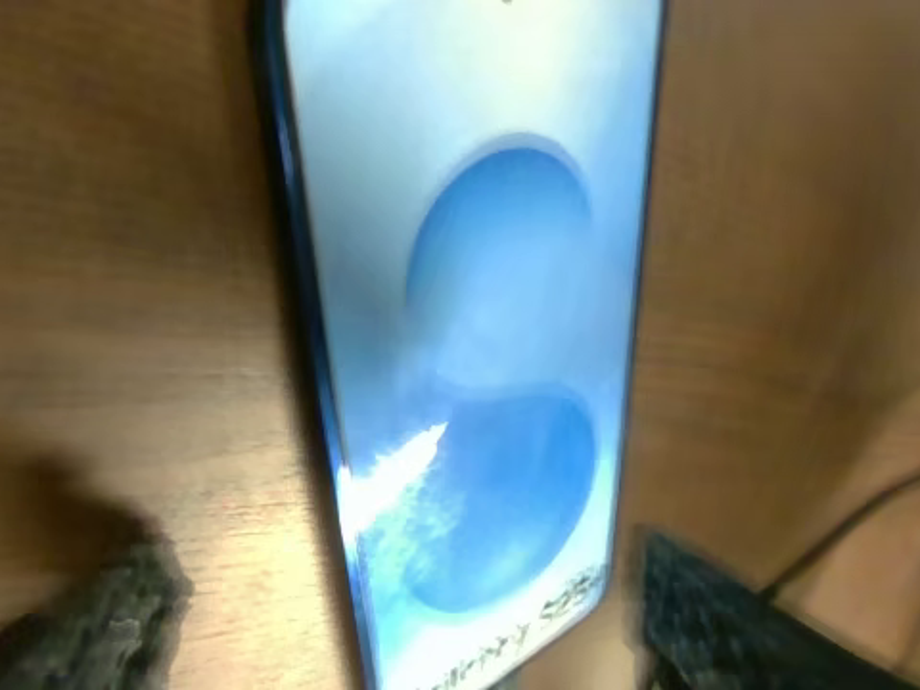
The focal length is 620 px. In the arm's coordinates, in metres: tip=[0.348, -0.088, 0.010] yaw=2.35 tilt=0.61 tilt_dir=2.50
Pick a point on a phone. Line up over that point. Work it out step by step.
Phone: at (459, 108)
Spot straight below the gripper: (342, 505)
Offset right in the picture ≈ 0.022 m
Offset up in the picture ≈ 0.066 m
Picture right, in the arm's axes = (cos(yaw), sin(yaw)) = (cos(2.35), sin(2.35)) = (-0.703, 0.711)
Picture up, in the arm's axes = (-sin(yaw), cos(yaw)) = (-0.711, -0.703)
Move = offset right × picture right + offset up × picture up = 0.022 × (-0.703, 0.711) + 0.066 × (-0.711, -0.703) = (-0.062, -0.031) m
New position = tip + move = (0.348, -0.088) + (-0.062, -0.031) = (0.286, -0.119) m
Distance to move = √((-0.062)² + (-0.031)²) = 0.069 m
Lined up to begin with (within 0.02 m)? 0.069 ≥ 0.02, so no
